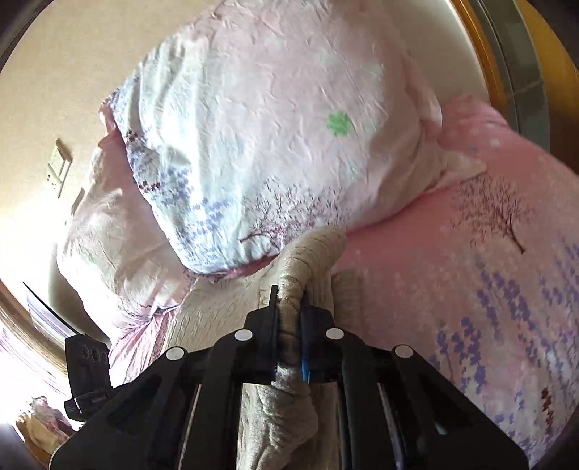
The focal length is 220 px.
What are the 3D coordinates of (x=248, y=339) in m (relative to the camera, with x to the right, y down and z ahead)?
(-0.015, 0.039, 0.076)

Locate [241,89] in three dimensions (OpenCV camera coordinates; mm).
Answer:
(-47, -146, 185)

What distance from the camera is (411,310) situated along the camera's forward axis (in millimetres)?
161

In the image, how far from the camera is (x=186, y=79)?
0.194 metres

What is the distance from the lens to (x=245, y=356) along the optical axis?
0.072 m

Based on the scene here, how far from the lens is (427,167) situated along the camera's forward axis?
222 millimetres

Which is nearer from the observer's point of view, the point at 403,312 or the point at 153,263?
the point at 403,312

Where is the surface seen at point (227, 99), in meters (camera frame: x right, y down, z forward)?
(-0.063, -0.139, 0.193)

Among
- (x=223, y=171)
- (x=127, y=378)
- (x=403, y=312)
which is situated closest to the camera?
(x=403, y=312)

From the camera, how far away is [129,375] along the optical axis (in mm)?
336

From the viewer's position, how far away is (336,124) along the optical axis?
183 mm

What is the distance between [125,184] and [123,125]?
0.099 meters

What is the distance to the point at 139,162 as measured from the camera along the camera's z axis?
26.2cm

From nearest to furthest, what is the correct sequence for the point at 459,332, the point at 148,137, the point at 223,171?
the point at 459,332 → the point at 223,171 → the point at 148,137

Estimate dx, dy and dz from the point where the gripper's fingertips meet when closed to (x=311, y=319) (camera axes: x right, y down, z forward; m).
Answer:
(0.009, 0.000, -0.039)

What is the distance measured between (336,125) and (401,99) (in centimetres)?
9.0

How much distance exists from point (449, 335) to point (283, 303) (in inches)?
5.35

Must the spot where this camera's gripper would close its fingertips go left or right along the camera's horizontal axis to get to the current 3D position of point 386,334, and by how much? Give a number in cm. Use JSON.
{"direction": "right", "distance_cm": 8.1}

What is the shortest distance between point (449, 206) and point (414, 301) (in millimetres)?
118

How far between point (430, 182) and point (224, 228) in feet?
0.849

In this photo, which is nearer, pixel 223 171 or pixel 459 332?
pixel 459 332

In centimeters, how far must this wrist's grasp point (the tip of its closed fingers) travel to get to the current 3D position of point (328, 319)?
4.2

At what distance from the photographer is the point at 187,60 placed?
185 millimetres

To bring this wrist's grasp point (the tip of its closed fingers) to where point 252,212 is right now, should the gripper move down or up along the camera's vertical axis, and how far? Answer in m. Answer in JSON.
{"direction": "up", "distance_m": 0.062}

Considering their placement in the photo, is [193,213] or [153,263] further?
[153,263]

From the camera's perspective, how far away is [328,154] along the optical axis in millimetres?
196

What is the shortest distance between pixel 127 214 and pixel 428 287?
42.0 cm
